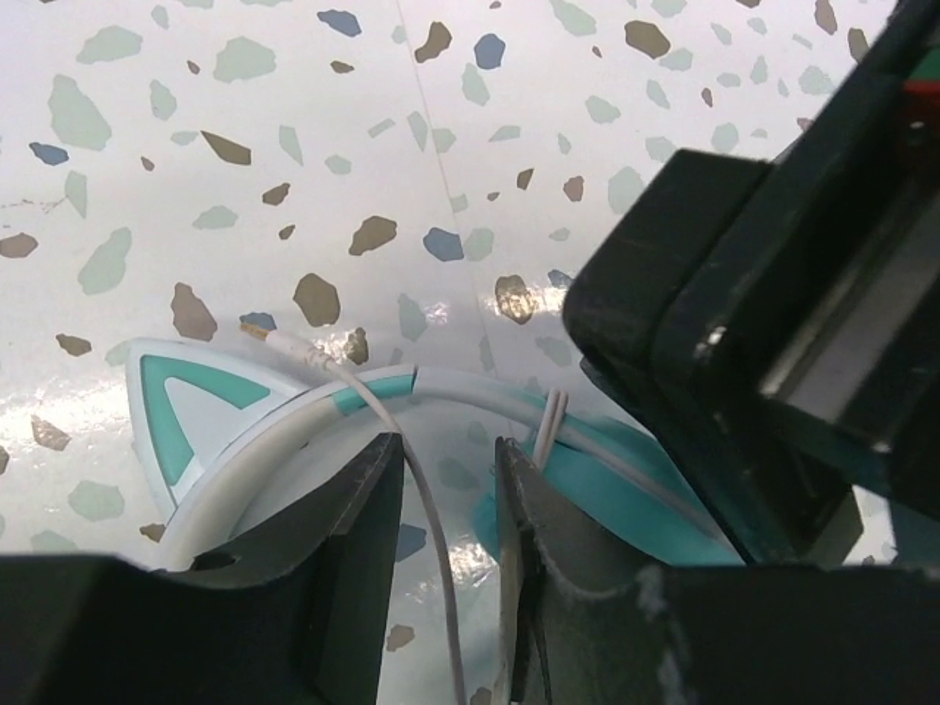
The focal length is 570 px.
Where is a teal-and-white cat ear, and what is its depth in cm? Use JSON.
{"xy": [197, 397], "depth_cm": 16.3}
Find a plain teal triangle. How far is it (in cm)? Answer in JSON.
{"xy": [237, 389], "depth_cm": 16.2}
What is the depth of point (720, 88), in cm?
24.7
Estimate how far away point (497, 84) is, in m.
0.22
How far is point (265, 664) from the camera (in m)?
0.06
